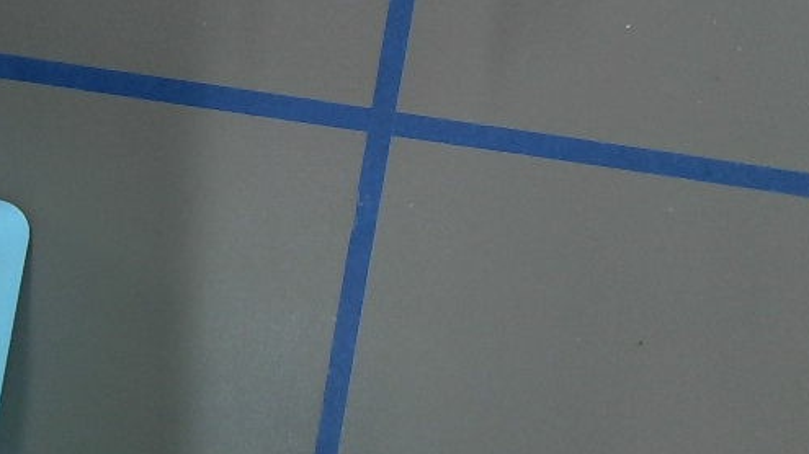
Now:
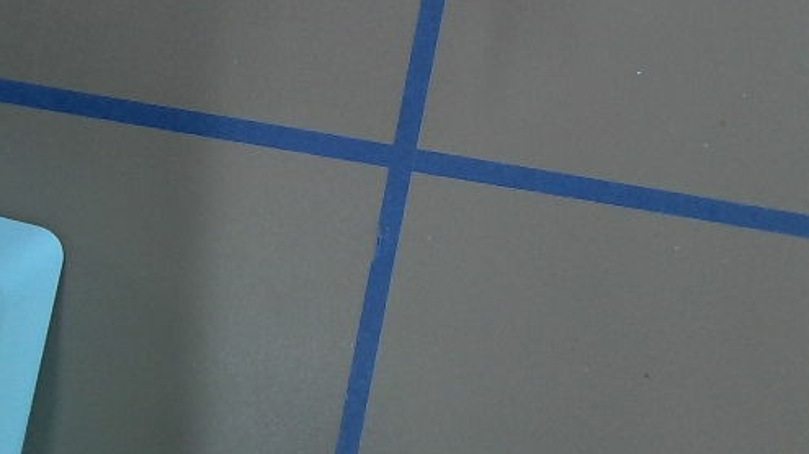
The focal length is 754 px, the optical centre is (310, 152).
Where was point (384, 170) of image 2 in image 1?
[363, 135]
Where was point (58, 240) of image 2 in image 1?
[22, 215]
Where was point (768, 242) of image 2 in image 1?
[766, 202]
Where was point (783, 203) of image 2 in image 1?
[781, 161]
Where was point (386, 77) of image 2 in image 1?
[362, 37]
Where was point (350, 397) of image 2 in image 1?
[333, 371]
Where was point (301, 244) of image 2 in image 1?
[278, 214]
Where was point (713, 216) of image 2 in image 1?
[707, 176]
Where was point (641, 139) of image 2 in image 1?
[631, 97]
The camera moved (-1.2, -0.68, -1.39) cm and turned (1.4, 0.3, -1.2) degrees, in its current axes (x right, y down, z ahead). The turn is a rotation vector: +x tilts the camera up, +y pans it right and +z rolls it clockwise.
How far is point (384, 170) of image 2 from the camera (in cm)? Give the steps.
In image 1: (363, 135)
Lens distortion: small
With the camera's turn undone = (363, 135) rotated by (-1.4, -0.3, 1.2) degrees = (359, 154)
Shift in x = 359 − 384 = -25 px
Pixels from centre = 359 − 310 = 49 px
Depth = (focal length × move right − pixels from centre × move ahead) / shift = (754 × (-1.2) − 49 × (-1.39)) / (-25) = (-904.8 − (-68.11)) / (-25) = -836.69 / (-25) = 33.5 cm
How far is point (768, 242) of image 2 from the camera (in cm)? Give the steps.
In image 1: (766, 202)
Lens distortion: small
With the camera's turn undone = (766, 202) rotated by (-1.4, -0.3, 1.2) degrees = (760, 230)
Shift in y = 230 − 242 = -12 px
Pixels from centre = 230 − 152 = 78 px
Depth = (focal length × move down − pixels from centre × move ahead) / shift = (754 × (-0.68) − 78 × (-1.39)) / (-12) = (-512.72 − (-108.42)) / (-12) = -404.3 / (-12) = 33.7 cm
